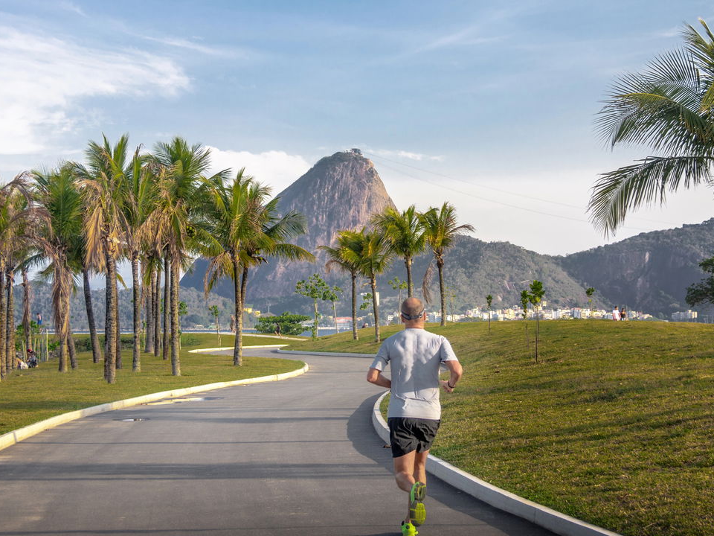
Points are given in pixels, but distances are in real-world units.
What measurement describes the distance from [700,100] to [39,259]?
2957 cm

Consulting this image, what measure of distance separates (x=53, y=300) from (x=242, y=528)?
26.6 m

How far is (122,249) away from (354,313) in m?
26.3

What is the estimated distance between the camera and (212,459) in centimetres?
968

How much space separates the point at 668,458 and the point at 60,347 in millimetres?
30150

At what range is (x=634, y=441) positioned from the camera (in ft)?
28.6

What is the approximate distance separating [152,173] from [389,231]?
21186 millimetres

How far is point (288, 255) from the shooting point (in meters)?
37.9

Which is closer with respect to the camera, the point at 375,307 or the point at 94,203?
the point at 94,203

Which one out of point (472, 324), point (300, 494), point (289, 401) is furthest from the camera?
point (472, 324)

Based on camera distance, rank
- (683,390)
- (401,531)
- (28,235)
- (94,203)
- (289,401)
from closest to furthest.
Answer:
(401,531)
(683,390)
(289,401)
(94,203)
(28,235)

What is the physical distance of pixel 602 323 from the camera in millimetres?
30979

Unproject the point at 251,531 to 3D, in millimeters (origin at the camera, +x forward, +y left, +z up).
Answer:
(5962, 877, -2188)

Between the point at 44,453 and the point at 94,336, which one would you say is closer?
the point at 44,453

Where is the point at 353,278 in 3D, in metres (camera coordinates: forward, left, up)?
(52.17, 0.25, -0.78)

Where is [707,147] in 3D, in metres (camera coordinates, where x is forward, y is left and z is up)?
(15.36, -7.38, 2.53)

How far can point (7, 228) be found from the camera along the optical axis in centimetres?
2257

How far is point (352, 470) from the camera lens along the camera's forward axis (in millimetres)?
8931

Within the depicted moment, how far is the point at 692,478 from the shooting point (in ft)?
22.7

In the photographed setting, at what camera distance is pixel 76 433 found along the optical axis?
493 inches

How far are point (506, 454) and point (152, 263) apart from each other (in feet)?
84.2

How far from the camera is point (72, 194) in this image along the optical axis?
2965 cm

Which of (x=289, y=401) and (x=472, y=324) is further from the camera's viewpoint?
(x=472, y=324)
